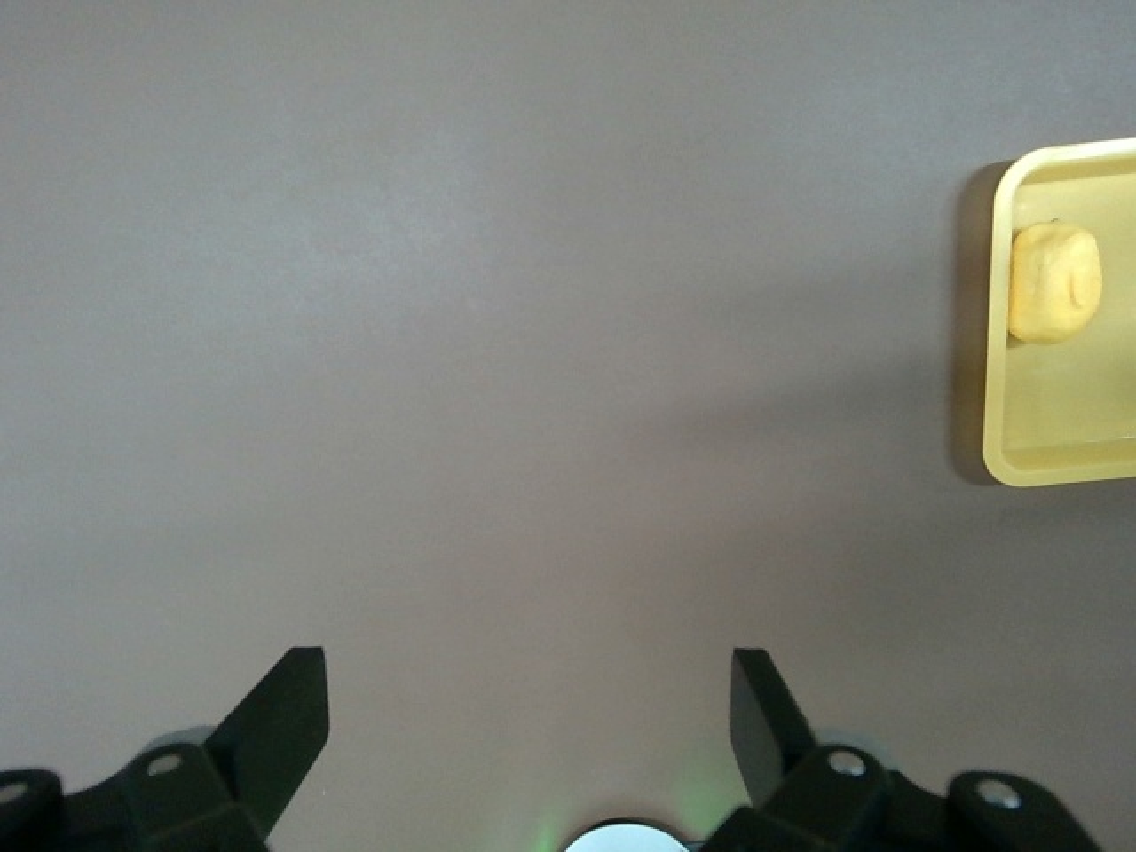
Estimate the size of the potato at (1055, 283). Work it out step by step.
Real size ≈ 8.6 cm
Edges: (1055, 222), (1055, 341)
Size in pixels = 341 - 222 = 119 px
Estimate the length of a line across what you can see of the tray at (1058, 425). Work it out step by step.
Real size ≈ 25.6 cm
Edges: (1059, 148), (1059, 481)
Size in pixels = 481 - 148 = 333 px
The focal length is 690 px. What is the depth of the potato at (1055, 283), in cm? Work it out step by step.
Distance = focal length × real size / size in pixels = 690 × 8.6 / 119 = 49.9 cm
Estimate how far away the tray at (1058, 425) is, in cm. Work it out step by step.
Distance = focal length × real size / size in pixels = 690 × 25.6 / 333 = 53.0 cm
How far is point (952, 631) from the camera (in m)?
0.603
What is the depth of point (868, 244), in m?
0.530
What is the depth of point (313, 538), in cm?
60.1
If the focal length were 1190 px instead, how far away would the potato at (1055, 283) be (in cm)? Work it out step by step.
Distance = focal length × real size / size in pixels = 1190 × 8.6 / 119 = 86.0 cm
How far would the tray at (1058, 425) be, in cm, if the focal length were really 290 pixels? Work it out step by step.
Distance = focal length × real size / size in pixels = 290 × 25.6 / 333 = 22.3 cm
